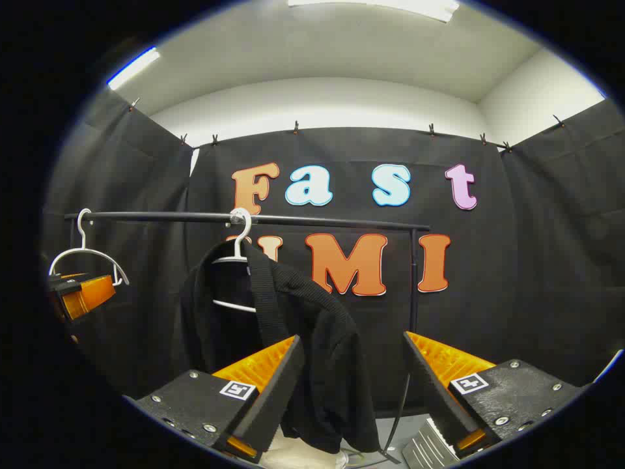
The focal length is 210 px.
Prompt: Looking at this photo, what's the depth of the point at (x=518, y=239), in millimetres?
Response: 739 mm

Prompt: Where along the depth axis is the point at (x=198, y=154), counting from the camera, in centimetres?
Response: 125.0 cm

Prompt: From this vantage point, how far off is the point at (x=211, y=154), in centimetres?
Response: 122.0 cm

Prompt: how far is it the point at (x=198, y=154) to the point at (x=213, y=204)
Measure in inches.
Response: 21.2 in

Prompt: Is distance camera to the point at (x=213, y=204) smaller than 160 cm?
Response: Yes

